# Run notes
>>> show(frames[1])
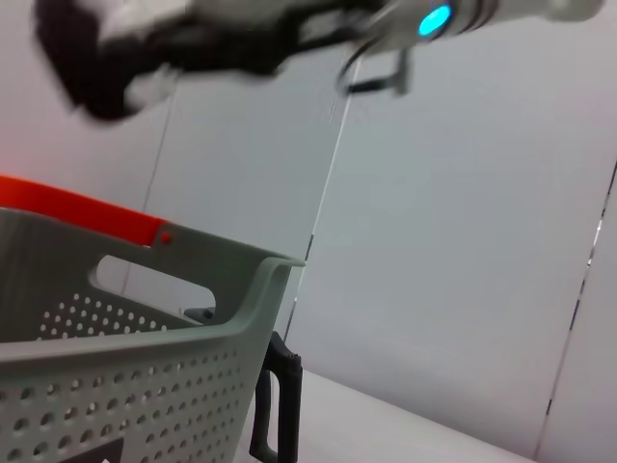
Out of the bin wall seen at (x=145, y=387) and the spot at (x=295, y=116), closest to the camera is the bin wall seen at (x=145, y=387).
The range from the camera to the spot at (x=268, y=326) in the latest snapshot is 34.0 centimeters.
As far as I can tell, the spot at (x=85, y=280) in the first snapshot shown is 44.4 centimeters from the camera.
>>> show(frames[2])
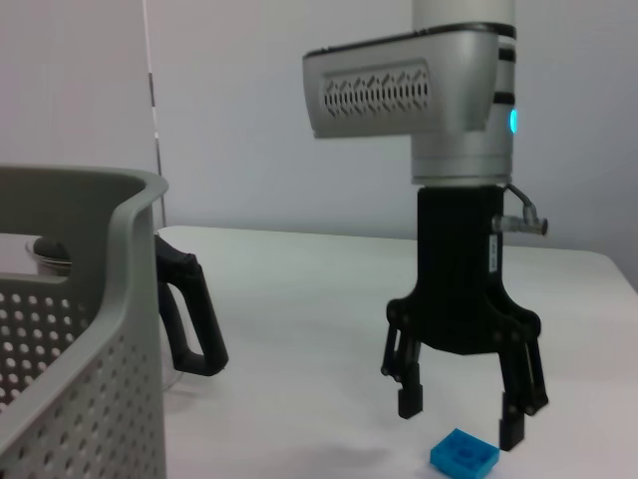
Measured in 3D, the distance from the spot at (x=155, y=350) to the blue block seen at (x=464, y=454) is 20.9 centimeters.
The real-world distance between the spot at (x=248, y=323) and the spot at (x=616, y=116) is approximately 50.8 centimeters.
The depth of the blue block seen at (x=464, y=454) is 38.1 centimeters.
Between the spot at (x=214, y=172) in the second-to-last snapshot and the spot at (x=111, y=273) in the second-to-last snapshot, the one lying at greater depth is the spot at (x=214, y=172) in the second-to-last snapshot.
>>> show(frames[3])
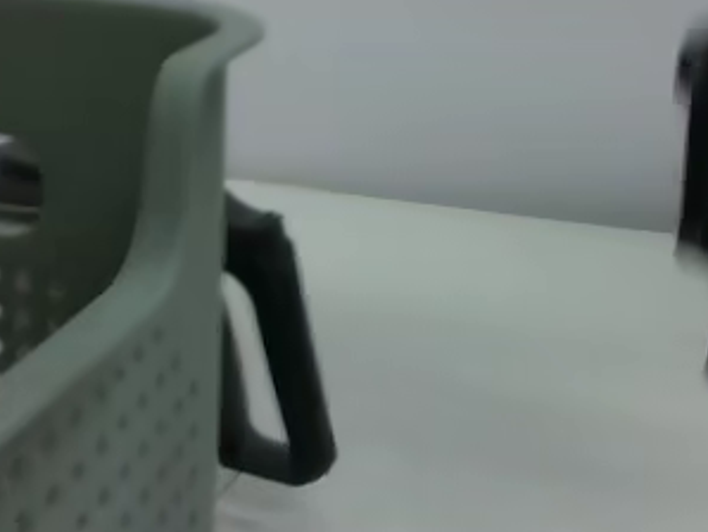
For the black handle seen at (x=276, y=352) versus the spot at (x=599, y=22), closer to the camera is the black handle seen at (x=276, y=352).
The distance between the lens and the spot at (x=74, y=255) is 36.3 centimeters.
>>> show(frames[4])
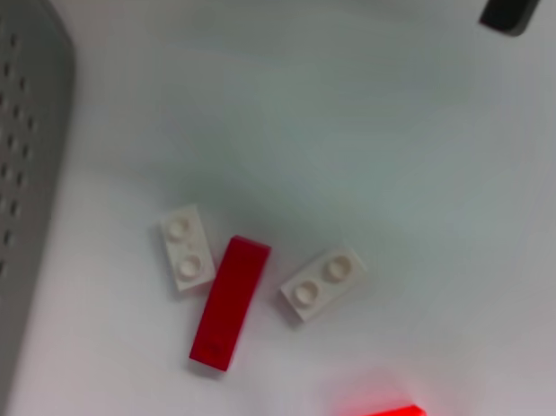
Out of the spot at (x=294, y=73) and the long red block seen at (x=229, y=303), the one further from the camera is the spot at (x=294, y=73).
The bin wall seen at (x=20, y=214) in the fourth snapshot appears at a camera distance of 19.0 centimeters.
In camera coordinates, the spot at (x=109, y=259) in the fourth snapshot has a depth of 22.0 centimeters.
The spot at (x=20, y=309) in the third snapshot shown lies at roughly 37.5 centimeters from the camera.
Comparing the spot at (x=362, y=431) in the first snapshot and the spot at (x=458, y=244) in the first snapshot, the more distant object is the spot at (x=458, y=244) in the first snapshot.
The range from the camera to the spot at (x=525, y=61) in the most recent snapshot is 23.2 centimeters.
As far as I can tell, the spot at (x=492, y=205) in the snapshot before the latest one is 87.1 centimeters from the camera.
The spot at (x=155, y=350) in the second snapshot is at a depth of 28.8 centimeters.
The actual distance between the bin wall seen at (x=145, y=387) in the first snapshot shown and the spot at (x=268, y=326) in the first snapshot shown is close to 10.9 centimeters.
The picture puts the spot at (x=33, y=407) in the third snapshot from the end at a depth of 17.3 centimeters.
